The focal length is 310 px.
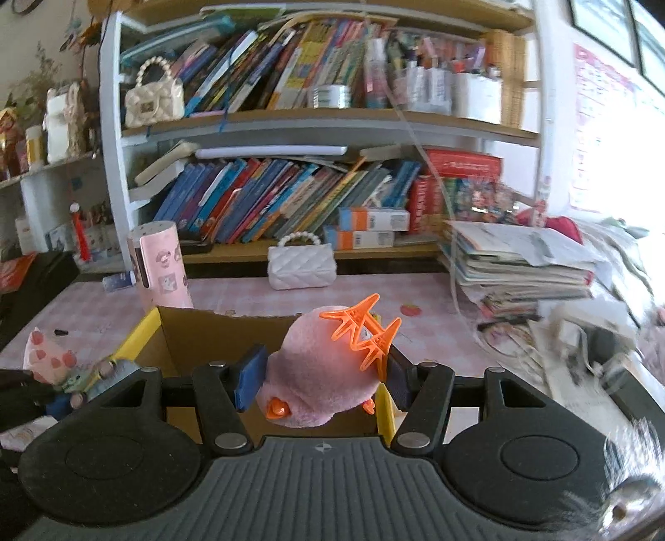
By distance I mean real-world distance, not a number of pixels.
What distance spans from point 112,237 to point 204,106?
46.4cm

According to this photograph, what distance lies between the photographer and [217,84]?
1.709 ft

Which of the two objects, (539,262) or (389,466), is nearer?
(389,466)

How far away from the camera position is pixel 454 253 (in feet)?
1.578

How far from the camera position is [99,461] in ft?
0.134

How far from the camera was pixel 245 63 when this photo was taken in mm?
512

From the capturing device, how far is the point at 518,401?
71mm

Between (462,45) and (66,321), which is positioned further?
(462,45)

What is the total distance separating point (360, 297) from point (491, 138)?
20.19 inches

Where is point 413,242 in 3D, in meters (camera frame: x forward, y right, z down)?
(0.667, 0.206, -0.076)

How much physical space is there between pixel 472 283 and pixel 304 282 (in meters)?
0.293

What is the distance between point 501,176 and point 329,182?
1.442ft

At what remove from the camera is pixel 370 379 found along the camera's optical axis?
0.120 metres

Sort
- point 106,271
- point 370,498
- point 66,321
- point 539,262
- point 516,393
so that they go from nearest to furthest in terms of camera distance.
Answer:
point 370,498, point 516,393, point 539,262, point 66,321, point 106,271

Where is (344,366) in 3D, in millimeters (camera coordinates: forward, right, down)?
(119, 9, 35)

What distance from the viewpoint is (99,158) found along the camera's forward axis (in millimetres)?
760

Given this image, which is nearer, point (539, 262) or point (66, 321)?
point (539, 262)

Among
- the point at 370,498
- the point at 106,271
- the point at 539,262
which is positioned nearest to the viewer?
the point at 370,498

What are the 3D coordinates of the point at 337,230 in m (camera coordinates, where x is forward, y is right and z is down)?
(0.639, 0.035, -0.095)

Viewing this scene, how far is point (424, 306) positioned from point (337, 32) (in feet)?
1.887

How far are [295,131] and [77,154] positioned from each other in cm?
52.1

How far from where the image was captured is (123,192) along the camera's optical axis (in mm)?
540

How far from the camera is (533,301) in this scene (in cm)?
45.5
